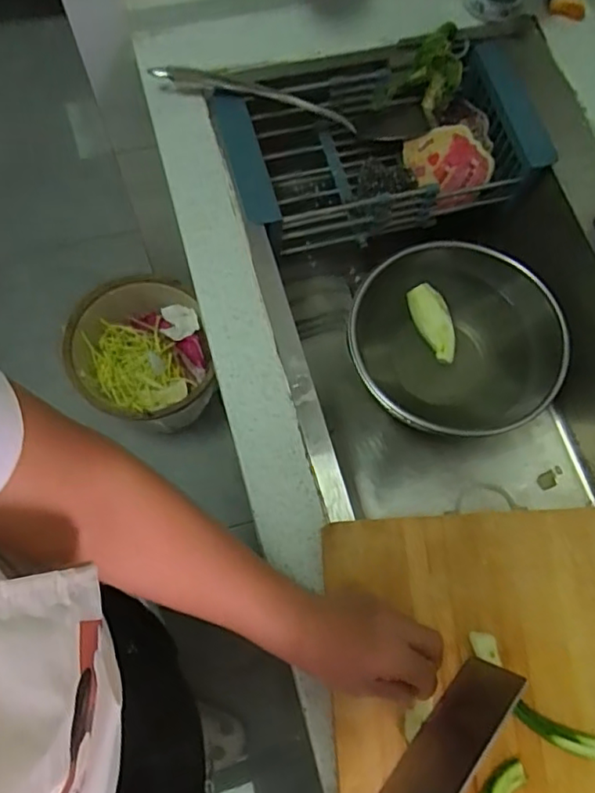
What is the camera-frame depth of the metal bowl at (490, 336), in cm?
72.8
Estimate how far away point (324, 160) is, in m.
0.69
